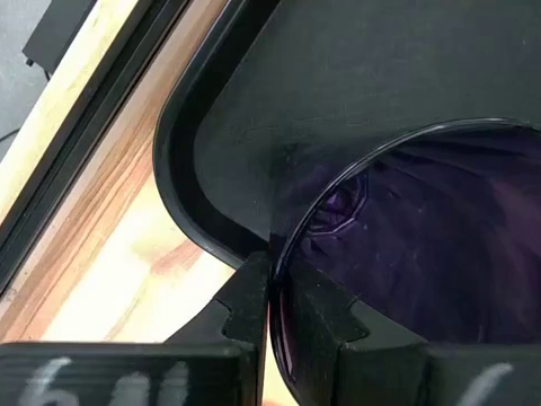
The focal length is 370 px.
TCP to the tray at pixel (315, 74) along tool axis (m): 0.142
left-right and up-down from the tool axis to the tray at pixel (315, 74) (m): right by 0.033, up by 0.055
